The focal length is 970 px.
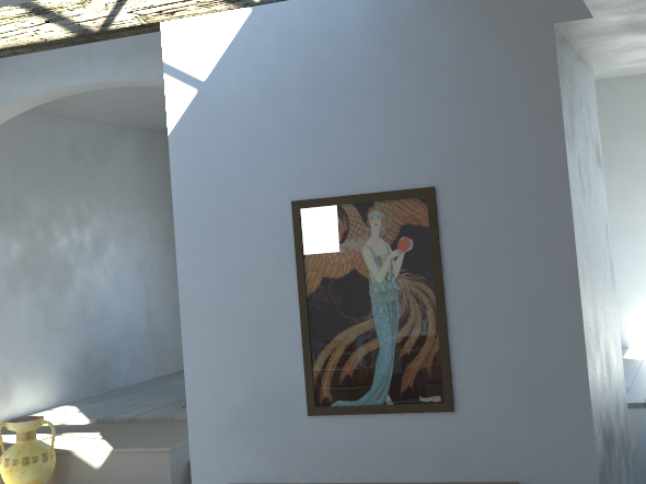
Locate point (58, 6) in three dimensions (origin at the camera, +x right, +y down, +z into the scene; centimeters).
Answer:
(-144, -129, 534)

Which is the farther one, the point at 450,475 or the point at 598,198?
the point at 598,198

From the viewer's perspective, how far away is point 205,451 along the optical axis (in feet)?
16.5

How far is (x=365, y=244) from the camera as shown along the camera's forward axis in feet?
15.3

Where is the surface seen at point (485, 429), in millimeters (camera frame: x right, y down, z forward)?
(747, 859, 4479)

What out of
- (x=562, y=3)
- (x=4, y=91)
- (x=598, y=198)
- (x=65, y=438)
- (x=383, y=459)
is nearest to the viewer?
(x=562, y=3)

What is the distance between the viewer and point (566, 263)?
432 cm

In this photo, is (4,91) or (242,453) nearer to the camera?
(242,453)

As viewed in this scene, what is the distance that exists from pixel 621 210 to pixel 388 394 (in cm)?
652

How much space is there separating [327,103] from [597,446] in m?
2.04

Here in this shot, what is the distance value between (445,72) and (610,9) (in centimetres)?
82

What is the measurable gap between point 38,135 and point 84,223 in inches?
44.2

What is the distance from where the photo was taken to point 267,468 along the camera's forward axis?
16.1ft

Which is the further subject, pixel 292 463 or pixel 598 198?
pixel 598 198

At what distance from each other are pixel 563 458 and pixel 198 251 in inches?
80.8

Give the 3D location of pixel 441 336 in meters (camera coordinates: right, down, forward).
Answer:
(0.55, 0.44, 4.54)

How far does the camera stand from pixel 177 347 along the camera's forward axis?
12.2 meters

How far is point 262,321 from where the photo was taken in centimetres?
490

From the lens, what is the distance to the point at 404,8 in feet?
15.0

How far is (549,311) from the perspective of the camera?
14.3 feet

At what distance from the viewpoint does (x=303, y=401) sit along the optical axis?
4821 mm

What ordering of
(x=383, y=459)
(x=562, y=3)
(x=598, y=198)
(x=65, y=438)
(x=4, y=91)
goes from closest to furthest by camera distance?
(x=562, y=3), (x=383, y=459), (x=598, y=198), (x=4, y=91), (x=65, y=438)

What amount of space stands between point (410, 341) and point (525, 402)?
1.97 ft
